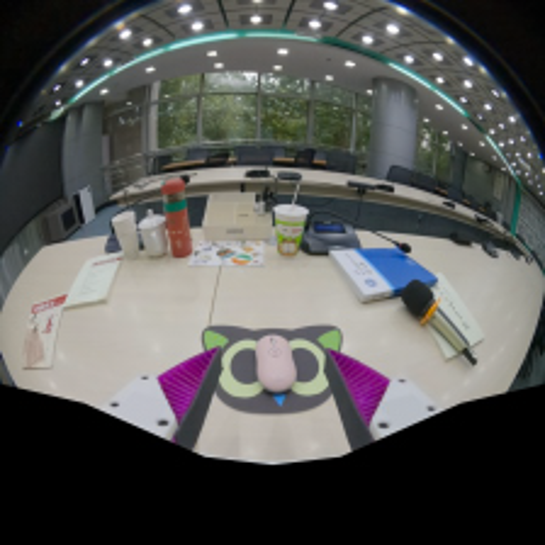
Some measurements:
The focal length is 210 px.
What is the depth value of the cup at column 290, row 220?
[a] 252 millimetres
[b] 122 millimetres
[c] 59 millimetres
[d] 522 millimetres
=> d
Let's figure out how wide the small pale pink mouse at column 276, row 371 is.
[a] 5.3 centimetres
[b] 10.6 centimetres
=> a
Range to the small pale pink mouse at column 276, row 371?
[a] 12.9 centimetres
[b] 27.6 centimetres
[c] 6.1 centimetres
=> b
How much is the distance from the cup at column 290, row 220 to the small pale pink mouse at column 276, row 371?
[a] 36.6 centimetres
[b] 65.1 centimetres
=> a
